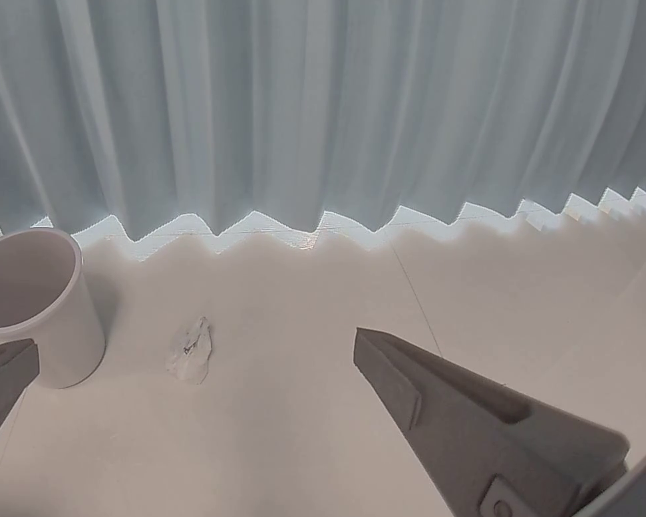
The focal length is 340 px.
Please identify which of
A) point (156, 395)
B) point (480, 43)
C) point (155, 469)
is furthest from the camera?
point (480, 43)

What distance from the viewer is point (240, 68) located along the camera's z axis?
592 mm

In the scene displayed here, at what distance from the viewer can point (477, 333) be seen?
0.75 metres

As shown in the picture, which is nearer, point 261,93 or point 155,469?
point 155,469

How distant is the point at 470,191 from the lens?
0.94 metres

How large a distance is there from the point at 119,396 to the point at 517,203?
1.17 meters

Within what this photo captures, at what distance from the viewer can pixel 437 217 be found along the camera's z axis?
3.239ft

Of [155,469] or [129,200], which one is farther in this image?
[129,200]

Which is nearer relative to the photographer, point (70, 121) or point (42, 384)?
point (42, 384)

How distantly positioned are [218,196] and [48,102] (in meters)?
0.45

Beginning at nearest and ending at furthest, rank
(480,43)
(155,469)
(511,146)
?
(155,469) → (480,43) → (511,146)

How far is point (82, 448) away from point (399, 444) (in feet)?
1.71

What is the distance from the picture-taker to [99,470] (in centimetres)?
45.5

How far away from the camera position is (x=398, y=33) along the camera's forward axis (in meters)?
0.60

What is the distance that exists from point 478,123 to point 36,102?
3.385 ft

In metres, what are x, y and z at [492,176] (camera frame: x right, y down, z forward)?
(0.504, -0.212, 1.005)

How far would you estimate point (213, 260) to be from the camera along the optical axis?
2.638 ft

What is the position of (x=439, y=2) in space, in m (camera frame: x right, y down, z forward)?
(0.266, -0.471, 0.581)

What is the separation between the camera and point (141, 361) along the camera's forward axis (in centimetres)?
60.4

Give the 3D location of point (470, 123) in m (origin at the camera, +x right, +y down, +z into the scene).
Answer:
(0.379, -0.308, 0.829)

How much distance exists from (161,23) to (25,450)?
0.84m

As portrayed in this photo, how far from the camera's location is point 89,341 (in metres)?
0.52

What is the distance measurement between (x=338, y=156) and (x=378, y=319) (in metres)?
0.36
